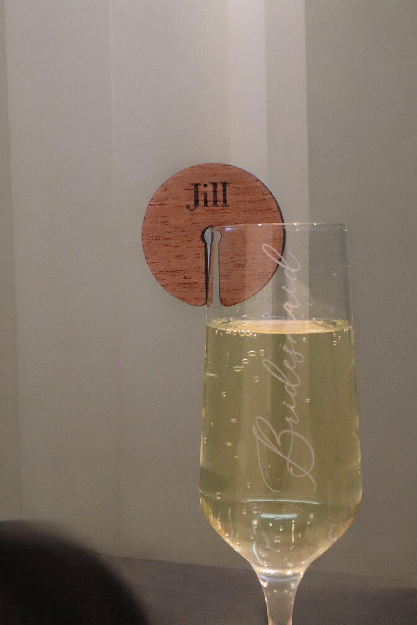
> I'm about to grab the sparkling wine. How wide is it (inches)? Format: JSON
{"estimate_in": 2.2}
> Check the length of the glass rim. Answer in inches. Format: JSON
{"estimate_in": 1.9}
> What is the real-world size of the sparkling wine at its longest (inches)? Format: JSON
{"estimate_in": 3.5}
> Compute the norm of the vector from the sparkling wine located at (280, 438) to the glass rim located at (287, 225). Answer in inches. Format: JSON
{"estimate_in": 2.9}
